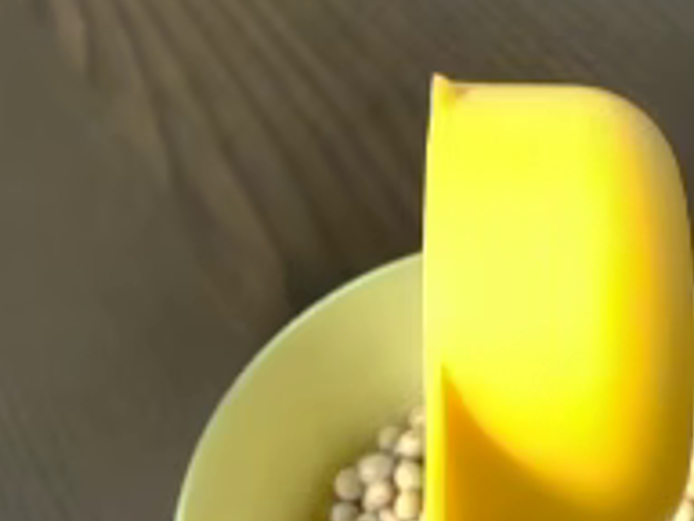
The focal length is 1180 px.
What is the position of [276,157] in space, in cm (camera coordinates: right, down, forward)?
(-2.2, -3.4, 39.3)

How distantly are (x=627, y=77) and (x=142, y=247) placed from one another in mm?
165

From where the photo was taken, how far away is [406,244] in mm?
357

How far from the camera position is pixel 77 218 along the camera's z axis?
399 millimetres

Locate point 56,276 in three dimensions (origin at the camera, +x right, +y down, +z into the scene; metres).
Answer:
(-0.093, 0.006, 0.386)

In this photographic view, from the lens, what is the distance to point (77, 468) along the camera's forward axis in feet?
1.114

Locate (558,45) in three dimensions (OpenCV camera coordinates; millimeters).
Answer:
(71, -71, 392)

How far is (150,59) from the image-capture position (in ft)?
1.440

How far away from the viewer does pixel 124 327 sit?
0.366 meters

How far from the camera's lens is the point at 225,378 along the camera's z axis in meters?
0.345

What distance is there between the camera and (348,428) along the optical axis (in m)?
0.259

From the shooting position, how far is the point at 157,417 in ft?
1.126

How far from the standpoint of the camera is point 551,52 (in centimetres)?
39.1
